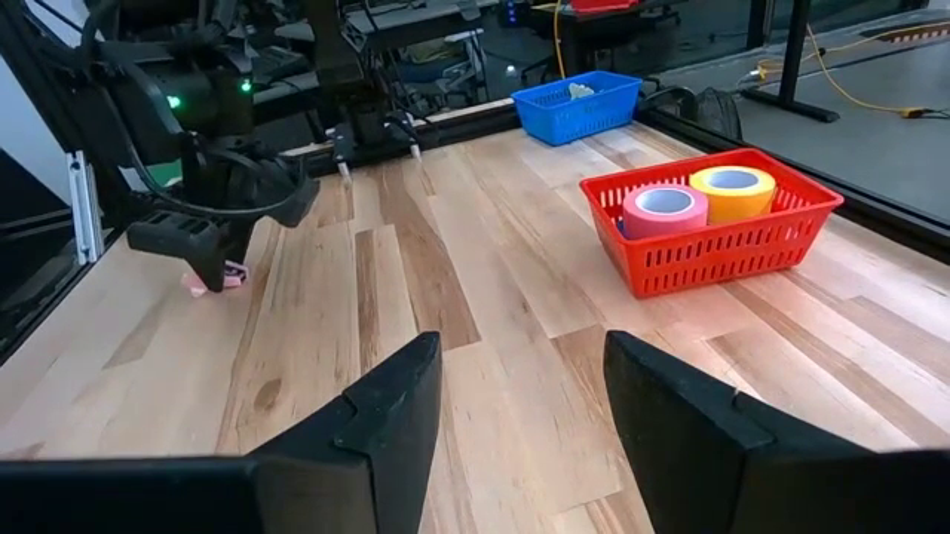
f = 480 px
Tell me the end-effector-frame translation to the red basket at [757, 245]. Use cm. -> It's 18.1 cm right, 4.7 cm down and 22.3 cm forward.
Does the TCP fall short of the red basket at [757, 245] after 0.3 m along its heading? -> no
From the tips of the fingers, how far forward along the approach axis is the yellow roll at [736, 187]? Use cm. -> 27.1 cm ahead.
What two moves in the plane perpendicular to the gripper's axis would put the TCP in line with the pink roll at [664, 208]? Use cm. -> Aligning the claw with the pink roll at [664, 208] in the end effector's frame takes 12.6 cm right and 2.9 cm down.
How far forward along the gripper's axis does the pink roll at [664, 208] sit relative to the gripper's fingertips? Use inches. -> 10.2 in forward.
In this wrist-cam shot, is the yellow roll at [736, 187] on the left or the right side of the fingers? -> Right, I think.
